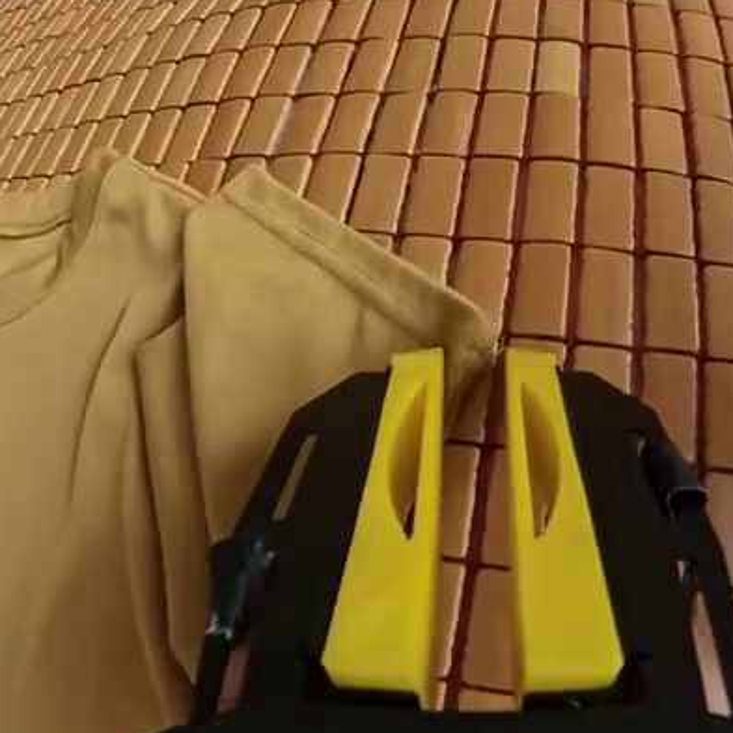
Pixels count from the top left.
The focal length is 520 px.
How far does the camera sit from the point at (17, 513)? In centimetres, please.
21.2
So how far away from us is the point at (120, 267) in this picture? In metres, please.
0.237
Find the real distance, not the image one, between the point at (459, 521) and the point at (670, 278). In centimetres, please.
11.2
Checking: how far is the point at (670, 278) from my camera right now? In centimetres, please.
16.2
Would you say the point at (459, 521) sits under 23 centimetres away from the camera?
yes
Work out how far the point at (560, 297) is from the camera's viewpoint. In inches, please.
6.7
